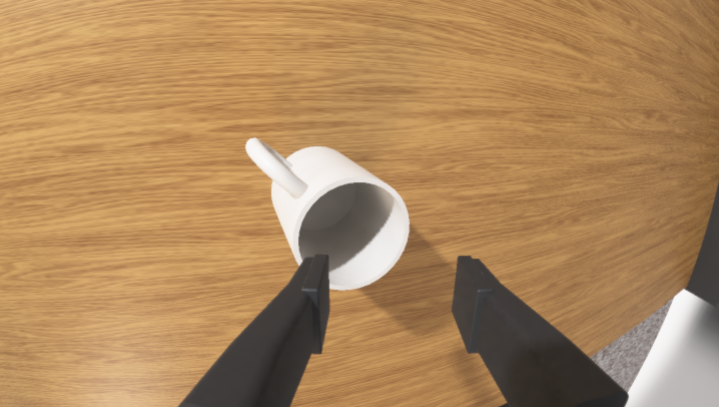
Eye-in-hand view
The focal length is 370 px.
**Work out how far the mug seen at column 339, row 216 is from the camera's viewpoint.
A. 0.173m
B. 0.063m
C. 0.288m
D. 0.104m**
C. 0.288m

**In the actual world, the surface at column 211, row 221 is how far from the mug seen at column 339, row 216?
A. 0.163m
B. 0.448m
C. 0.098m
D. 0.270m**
C. 0.098m

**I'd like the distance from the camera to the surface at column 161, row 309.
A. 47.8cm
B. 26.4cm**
B. 26.4cm

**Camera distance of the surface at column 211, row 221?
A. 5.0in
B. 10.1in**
B. 10.1in

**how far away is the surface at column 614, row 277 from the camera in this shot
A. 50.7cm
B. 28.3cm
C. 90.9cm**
A. 50.7cm

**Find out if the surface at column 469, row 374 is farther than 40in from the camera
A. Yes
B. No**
B. No

